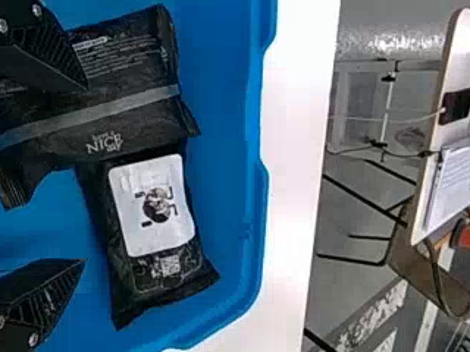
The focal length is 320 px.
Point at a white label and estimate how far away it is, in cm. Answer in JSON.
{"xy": [144, 242], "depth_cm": 22.4}
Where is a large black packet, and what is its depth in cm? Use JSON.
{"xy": [78, 110], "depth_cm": 18.0}
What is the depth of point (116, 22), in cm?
18.6
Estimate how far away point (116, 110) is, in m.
0.19
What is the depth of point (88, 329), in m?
0.22
